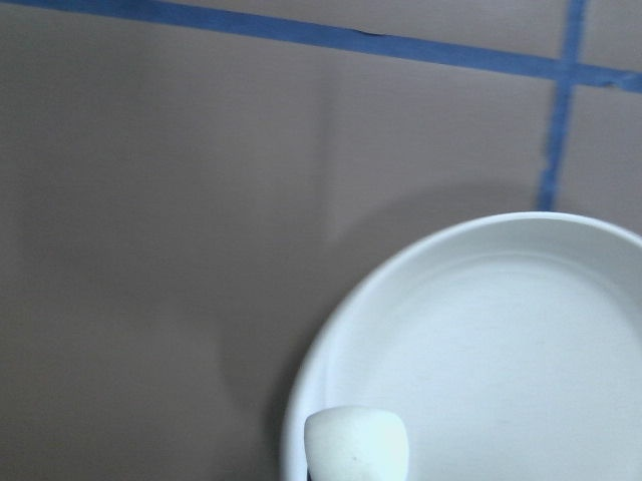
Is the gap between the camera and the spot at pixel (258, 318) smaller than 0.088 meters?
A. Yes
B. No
B.
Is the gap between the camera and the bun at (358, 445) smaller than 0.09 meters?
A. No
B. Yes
A.
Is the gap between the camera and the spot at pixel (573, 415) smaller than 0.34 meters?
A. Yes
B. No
A.
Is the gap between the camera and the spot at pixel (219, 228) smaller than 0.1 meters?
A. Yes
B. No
B.
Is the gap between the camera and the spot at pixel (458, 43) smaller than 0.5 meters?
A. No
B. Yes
B.
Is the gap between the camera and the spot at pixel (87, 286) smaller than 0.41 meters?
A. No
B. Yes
B.
